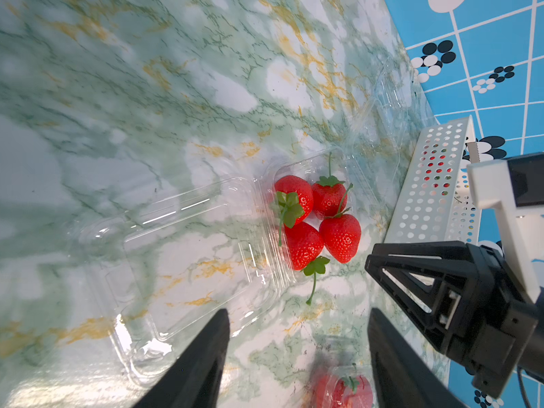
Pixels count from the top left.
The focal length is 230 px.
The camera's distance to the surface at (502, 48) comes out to 354mm.
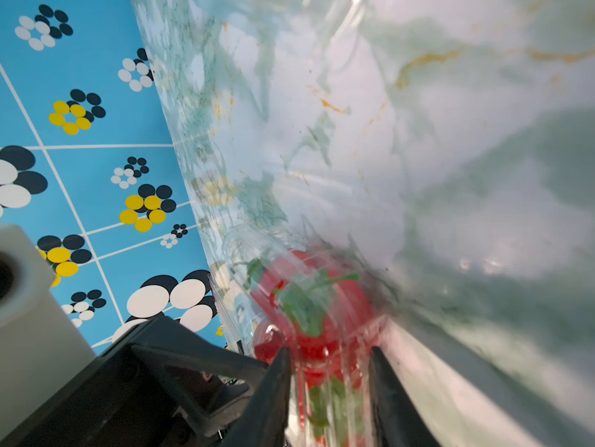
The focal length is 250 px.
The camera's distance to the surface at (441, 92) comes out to 59mm.
